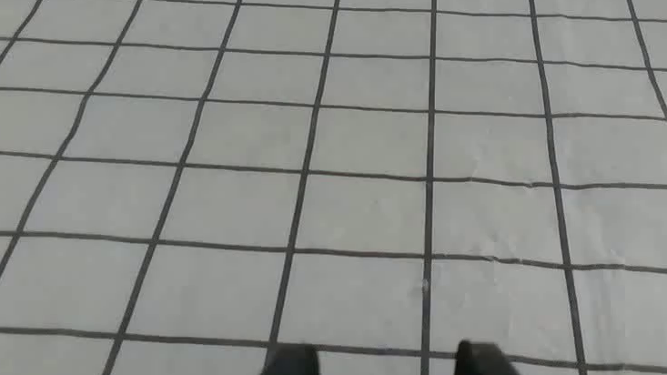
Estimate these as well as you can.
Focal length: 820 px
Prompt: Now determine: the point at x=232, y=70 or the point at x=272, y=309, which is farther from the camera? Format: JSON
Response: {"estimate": "point at x=232, y=70"}

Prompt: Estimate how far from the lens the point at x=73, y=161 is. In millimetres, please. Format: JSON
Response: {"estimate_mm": 306}

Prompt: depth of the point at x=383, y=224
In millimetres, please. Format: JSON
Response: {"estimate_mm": 282}

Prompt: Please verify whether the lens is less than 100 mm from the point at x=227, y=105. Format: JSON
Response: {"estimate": false}

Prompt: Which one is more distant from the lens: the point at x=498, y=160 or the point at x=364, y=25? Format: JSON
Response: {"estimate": "point at x=364, y=25"}

